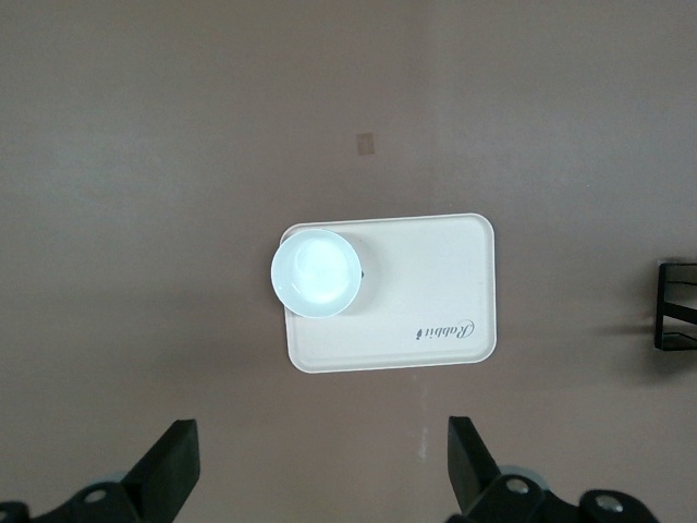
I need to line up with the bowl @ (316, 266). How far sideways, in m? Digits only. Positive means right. -0.040
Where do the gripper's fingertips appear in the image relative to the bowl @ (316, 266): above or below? below
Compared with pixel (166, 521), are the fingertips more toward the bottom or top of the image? top
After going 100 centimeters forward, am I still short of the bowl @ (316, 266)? nope
